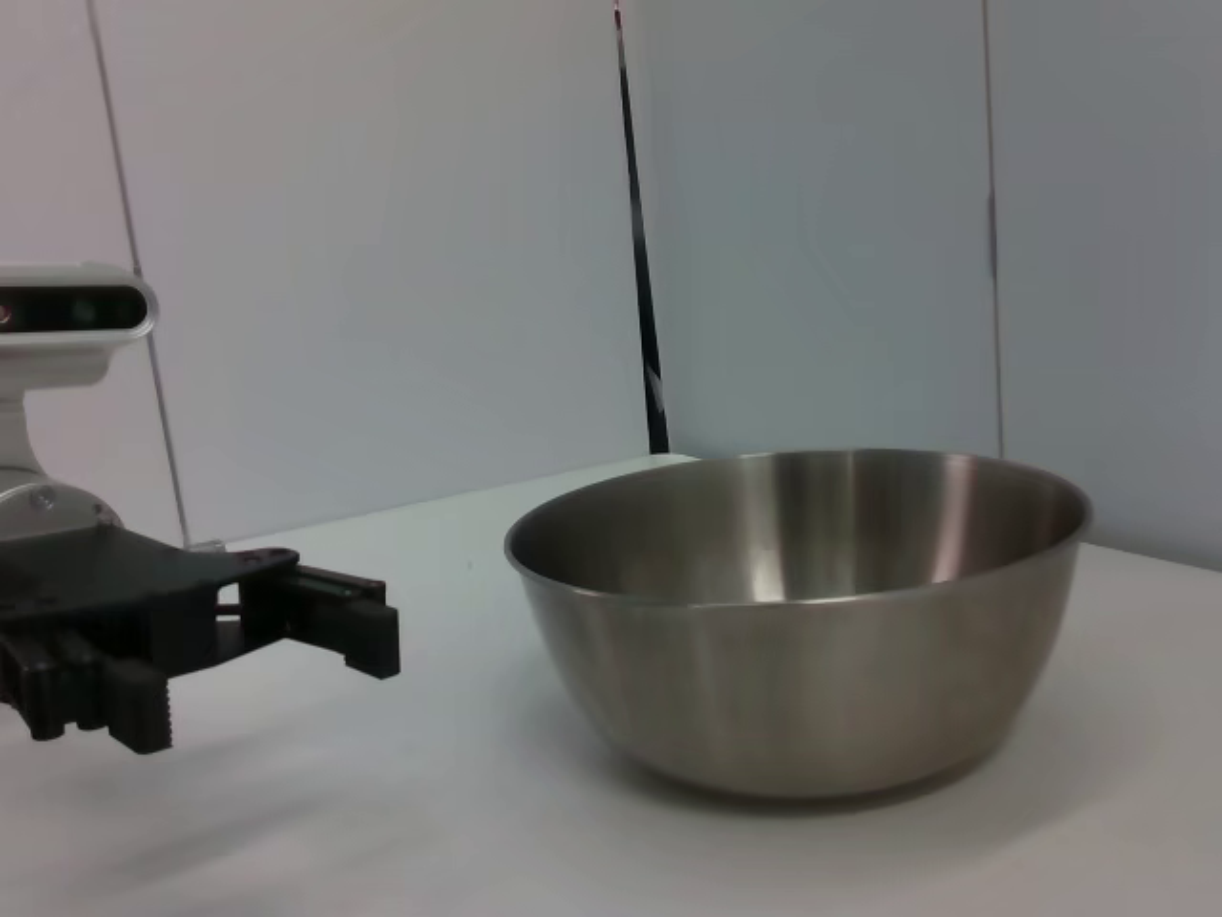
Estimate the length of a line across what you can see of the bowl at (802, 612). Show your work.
Physical size: about 17.9 cm
Edge pixels: (543, 633), (1062, 617)
Size in the image = sqrt((1062 - 543)^2 + (633 - 617)^2) = 519 px
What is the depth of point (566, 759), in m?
0.47
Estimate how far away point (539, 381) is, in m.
1.02
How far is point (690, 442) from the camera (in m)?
1.06
